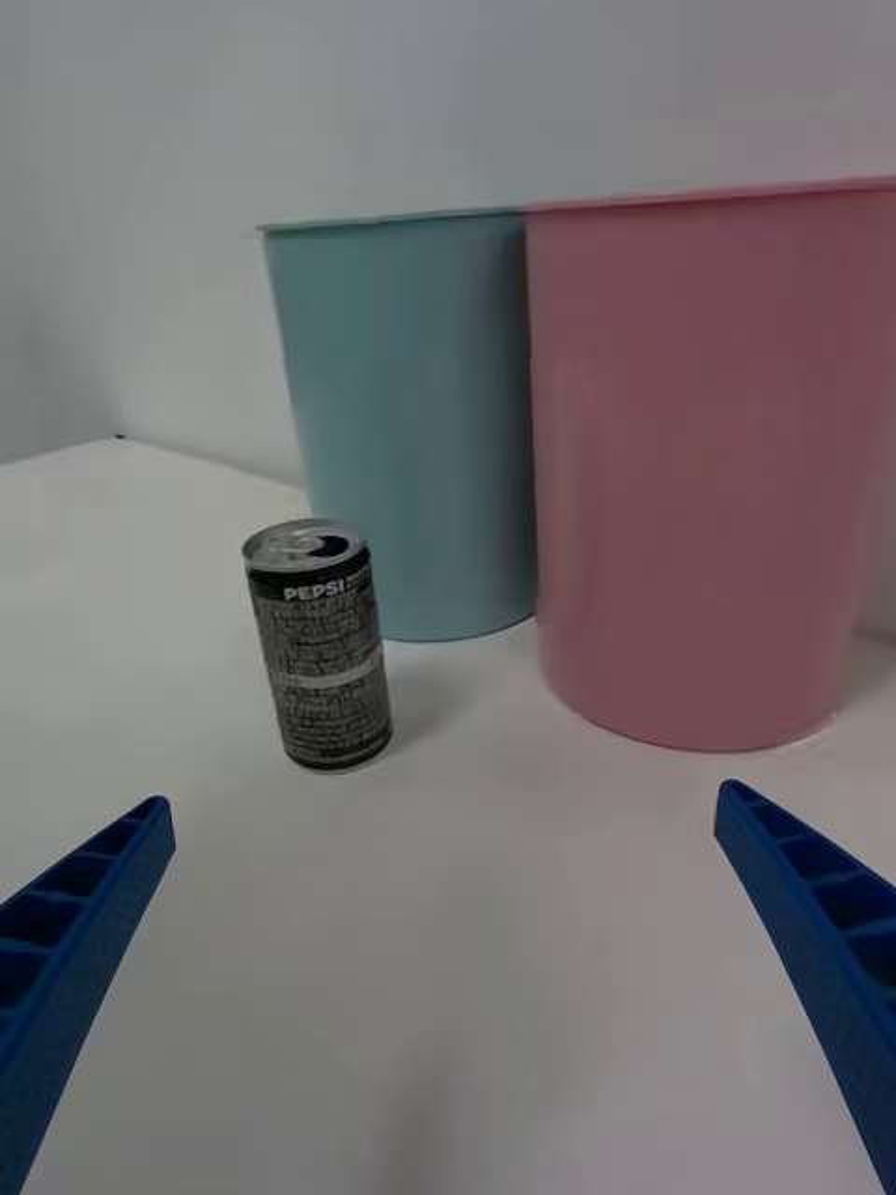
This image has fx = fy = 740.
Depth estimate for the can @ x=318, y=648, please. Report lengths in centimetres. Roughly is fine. 30
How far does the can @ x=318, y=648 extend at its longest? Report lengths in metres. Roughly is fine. 0.11
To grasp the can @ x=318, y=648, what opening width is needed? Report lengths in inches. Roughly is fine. 2
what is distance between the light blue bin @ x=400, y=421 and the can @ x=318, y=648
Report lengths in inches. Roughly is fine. 5
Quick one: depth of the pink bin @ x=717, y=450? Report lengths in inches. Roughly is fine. 10
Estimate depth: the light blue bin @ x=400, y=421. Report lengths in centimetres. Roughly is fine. 37
